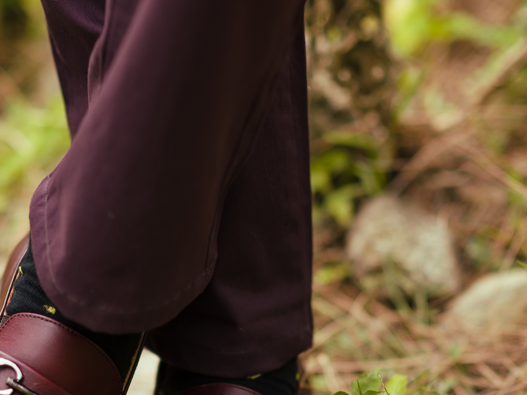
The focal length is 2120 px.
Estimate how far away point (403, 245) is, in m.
1.354
